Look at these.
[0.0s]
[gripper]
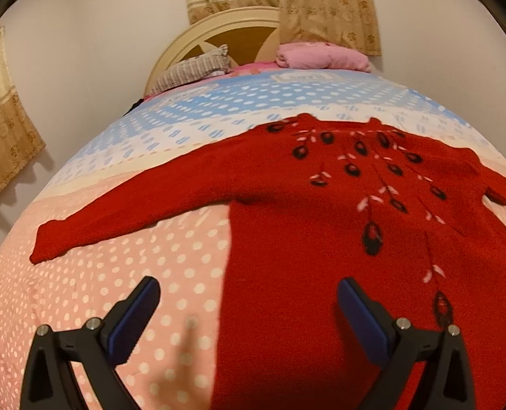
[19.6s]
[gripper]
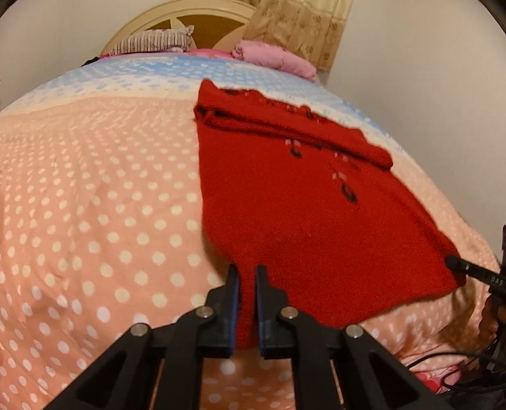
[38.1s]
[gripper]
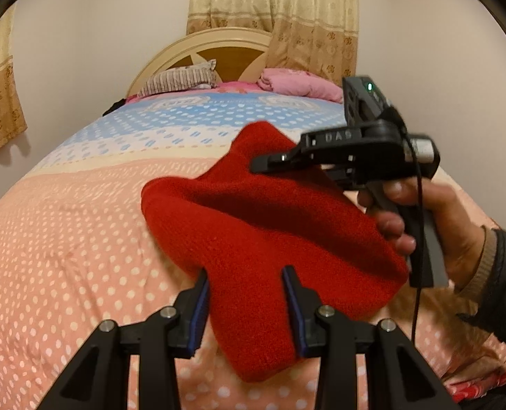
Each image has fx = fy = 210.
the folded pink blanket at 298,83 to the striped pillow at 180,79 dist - 82.9cm.
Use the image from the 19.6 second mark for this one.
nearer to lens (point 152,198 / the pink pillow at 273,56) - Point 152,198.
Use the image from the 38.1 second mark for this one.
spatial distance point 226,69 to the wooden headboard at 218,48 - 21.6cm.
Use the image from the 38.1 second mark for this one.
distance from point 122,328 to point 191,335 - 3.0cm.
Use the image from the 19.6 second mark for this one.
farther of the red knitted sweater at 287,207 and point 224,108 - Point 224,108.
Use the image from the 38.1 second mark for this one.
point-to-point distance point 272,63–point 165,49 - 90.0cm.
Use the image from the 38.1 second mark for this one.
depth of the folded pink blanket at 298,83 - 119.8cm.
